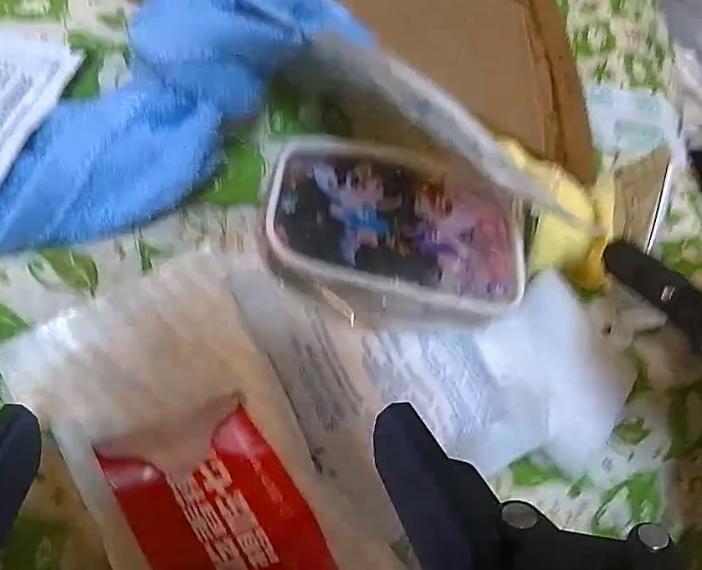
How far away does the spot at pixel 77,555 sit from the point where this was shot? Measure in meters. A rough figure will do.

Approx. 0.11 m.

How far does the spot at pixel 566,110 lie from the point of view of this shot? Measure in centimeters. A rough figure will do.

Approx. 35 cm.

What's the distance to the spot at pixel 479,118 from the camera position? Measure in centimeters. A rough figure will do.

Approx. 32 cm.

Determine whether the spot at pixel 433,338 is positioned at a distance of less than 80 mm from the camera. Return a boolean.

False

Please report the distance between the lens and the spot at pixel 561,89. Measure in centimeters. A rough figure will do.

Approx. 35 cm.

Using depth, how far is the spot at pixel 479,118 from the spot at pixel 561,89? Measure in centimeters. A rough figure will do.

Approx. 10 cm.

